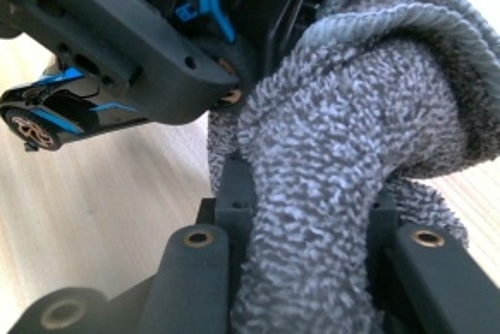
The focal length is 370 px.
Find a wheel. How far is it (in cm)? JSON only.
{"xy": [31, 126], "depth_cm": 13.9}
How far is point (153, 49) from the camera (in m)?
0.07
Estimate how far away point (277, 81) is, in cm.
8.2
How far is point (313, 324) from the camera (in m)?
0.05
